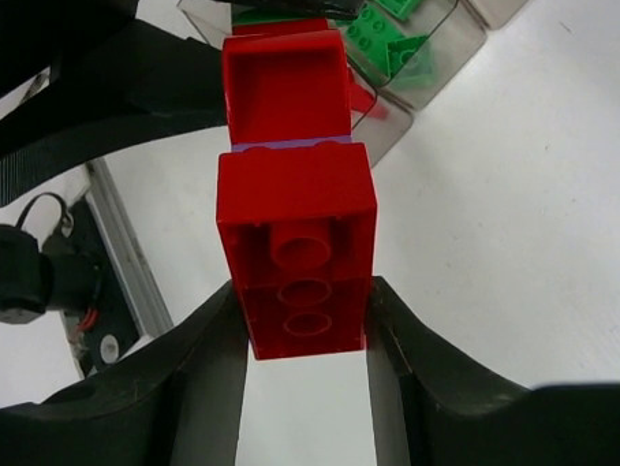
I'd like to know which is nearer the camera: the spot at pixel (407,107) or the spot at pixel (332,56).
Answer: the spot at pixel (332,56)
Tell me the distance from the viewpoint to the spot at pixel (469,85). (in centimeters)
Answer: approx. 38.2 centimetres
For my depth test, please say which of the spot at pixel (343,58) and the spot at pixel (189,99) is the farther object.
Answer: the spot at pixel (189,99)
